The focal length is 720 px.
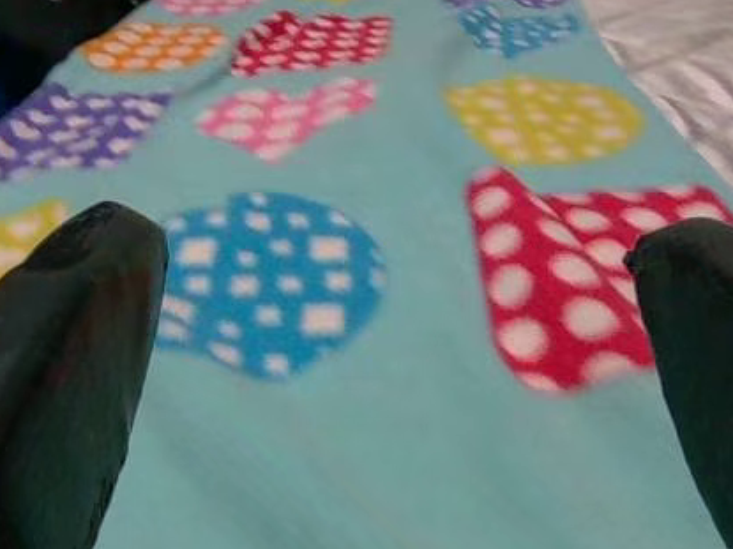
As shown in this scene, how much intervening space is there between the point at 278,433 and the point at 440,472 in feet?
0.19

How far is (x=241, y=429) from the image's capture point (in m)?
0.25

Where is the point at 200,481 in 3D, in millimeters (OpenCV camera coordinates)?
(-54, 66, 236)

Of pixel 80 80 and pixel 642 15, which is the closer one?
pixel 80 80

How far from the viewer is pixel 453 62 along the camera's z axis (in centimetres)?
55.4

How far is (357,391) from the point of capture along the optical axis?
10.54 inches

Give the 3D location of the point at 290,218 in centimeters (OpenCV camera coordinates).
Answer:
(-3.9, -3.0, 36.8)

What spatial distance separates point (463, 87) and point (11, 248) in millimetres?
320

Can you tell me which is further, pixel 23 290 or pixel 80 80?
pixel 80 80

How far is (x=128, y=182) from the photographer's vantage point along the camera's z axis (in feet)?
1.34

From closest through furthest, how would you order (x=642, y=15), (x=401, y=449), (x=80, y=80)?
(x=401, y=449), (x=80, y=80), (x=642, y=15)

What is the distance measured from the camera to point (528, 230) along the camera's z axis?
0.34 metres

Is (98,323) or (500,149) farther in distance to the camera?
(500,149)

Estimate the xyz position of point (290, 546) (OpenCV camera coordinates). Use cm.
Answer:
(-2.2, 7.9, 21.7)

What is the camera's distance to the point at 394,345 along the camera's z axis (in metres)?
0.29

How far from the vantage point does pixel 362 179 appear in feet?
1.31

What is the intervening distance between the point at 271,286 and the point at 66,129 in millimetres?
250

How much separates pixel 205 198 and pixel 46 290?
32.6 cm

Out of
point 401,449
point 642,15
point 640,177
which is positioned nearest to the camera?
point 401,449

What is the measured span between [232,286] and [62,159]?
0.19 m

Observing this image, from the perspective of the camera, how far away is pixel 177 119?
19.21 inches

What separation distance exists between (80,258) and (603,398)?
0.728ft

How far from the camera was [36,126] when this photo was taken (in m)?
0.48
